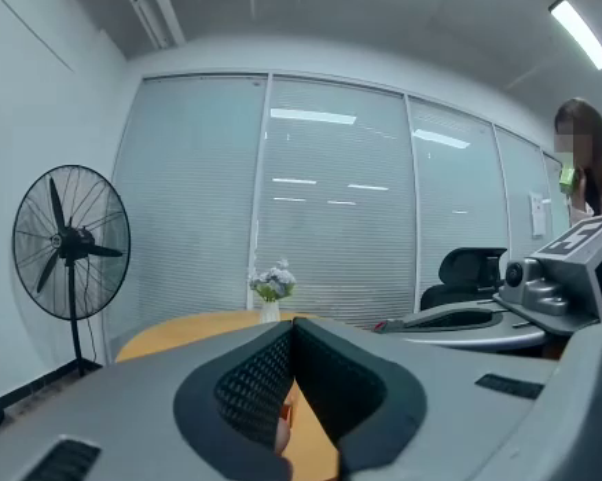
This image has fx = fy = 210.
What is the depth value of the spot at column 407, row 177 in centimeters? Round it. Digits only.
134
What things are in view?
Fan, flowers in a vase, table, office chair, glass partitions, gripper, person
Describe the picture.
A gripper with dark jaws faces a wooden table with a vase of flowers in an office, with a black fan on the left, glass partitions behind and a person at the right edge.
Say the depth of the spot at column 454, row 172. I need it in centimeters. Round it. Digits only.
139
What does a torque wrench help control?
How tightly a bolt is fastened
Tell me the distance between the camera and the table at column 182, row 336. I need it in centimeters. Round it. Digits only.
74
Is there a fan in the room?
Yes, a black one.
